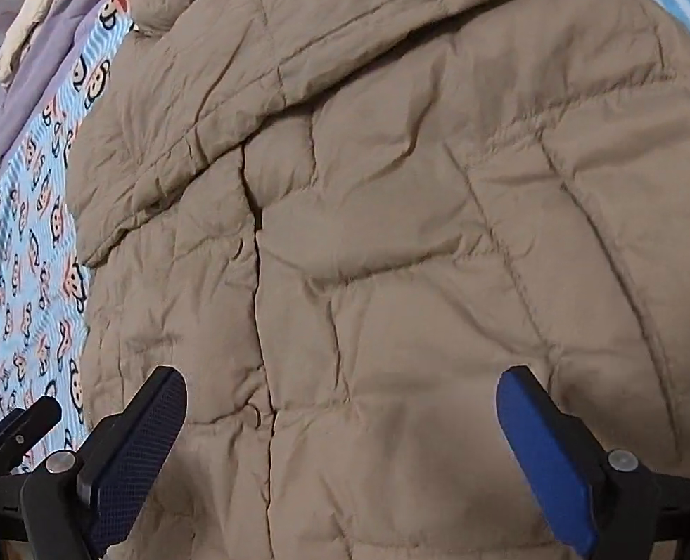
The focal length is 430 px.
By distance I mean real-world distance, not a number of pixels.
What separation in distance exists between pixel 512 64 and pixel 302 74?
111mm

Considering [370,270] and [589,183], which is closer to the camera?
[589,183]

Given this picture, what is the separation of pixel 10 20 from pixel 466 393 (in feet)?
8.490

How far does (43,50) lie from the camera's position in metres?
0.661

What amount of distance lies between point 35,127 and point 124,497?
0.878 m

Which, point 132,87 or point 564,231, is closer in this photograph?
point 564,231

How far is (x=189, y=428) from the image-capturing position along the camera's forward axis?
0.869ft

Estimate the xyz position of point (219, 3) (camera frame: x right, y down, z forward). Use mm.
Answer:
(-90, -197, 255)

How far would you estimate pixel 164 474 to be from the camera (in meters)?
0.276

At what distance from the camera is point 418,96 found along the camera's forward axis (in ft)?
0.617

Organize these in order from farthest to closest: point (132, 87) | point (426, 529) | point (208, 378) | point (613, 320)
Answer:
1. point (132, 87)
2. point (208, 378)
3. point (426, 529)
4. point (613, 320)

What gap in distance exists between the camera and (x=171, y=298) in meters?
0.282

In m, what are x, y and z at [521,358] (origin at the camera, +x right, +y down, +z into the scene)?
(0.066, 0.030, 0.151)

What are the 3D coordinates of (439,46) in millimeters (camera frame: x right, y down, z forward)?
(45, -109, 178)

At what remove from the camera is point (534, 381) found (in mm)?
103

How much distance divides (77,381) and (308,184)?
1.397 ft

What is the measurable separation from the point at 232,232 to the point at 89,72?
48.1 centimetres

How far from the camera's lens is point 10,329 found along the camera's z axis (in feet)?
2.279

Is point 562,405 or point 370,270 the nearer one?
point 562,405

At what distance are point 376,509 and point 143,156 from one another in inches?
12.60

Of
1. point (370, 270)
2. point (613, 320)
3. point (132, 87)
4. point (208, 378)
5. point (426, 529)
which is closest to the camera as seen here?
point (613, 320)

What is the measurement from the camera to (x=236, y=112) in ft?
0.808

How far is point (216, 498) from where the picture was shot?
9.25 inches
